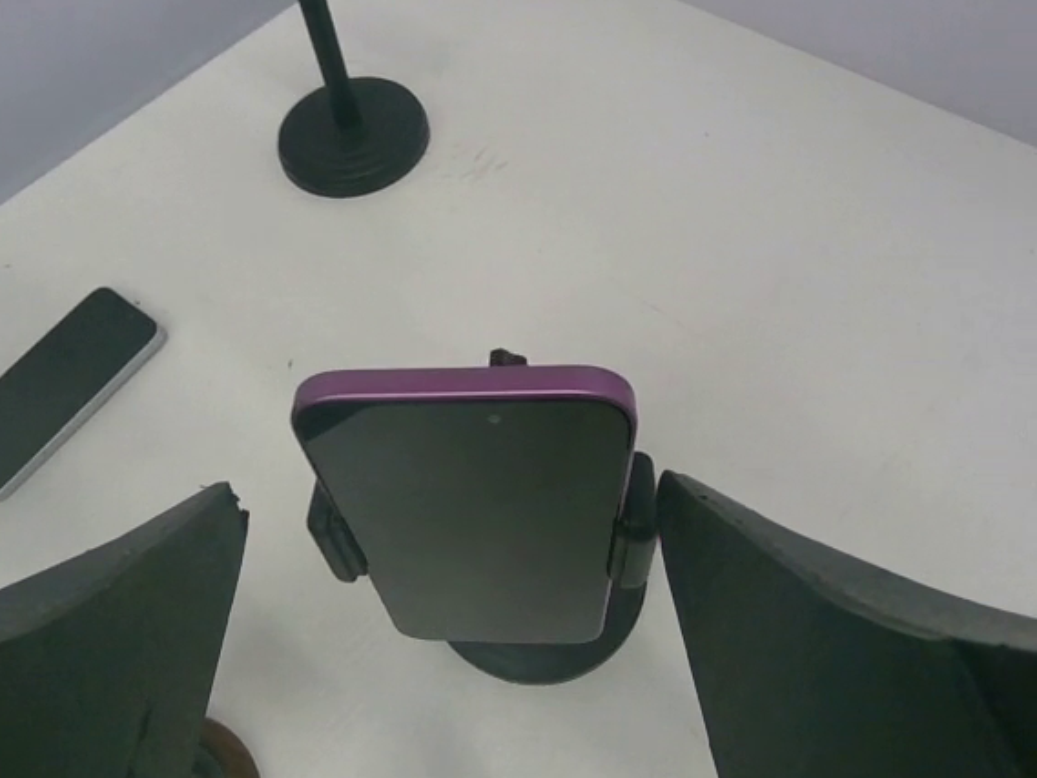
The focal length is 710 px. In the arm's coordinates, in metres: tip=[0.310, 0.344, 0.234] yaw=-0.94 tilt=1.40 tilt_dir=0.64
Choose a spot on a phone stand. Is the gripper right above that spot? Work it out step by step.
Phone stand: pixel (538, 660)
Going straight down, the gripper lands at: (469, 558)
Offset right in the image ≈ 0.017 m
Offset up in the image ≈ 0.004 m
Image right, in the arm's axes = (cos(yaw), sin(yaw)) = (cos(-0.94), sin(-0.94)) = (0.590, -0.808)
Image up, in the arm's axes = (-sin(yaw), cos(yaw)) = (0.808, 0.590)
Move = offset right · image right + offset up · image up = 0.017 · (0.590, -0.808) + 0.004 · (0.808, 0.590) = (0.013, -0.011) m
New position = tip + move = (0.310, 0.344) + (0.013, -0.011) = (0.323, 0.333) m
Length of the move = √(0.013² + (-0.011)²) = 0.017 m
Lined up (within 0.02 m)? 0.017 < 0.02, so yes
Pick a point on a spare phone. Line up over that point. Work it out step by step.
Spare phone: pixel (48, 394)
Going straight down, the gripper lands at: (469, 558)
Offset right in the image ≈ -0.276 m
Offset up in the image ≈ 0.168 m
Image right, in the arm's axes = (cos(yaw), sin(yaw)) = (cos(-0.94), sin(-0.94)) = (0.590, -0.808)
Image up, in the arm's axes = (-sin(yaw), cos(yaw)) = (0.808, 0.590)
Move = offset right · image right + offset up · image up = -0.276 · (0.590, -0.808) + 0.168 · (0.808, 0.590) = (-0.027, 0.322) m
New position = tip + move = (0.310, 0.344) + (-0.027, 0.322) = (0.283, 0.666) m
Length of the move = √((-0.027)² + 0.322²) = 0.323 m
Lined up to begin with (within 0.02 m)? 0.323 ≥ 0.02, so no
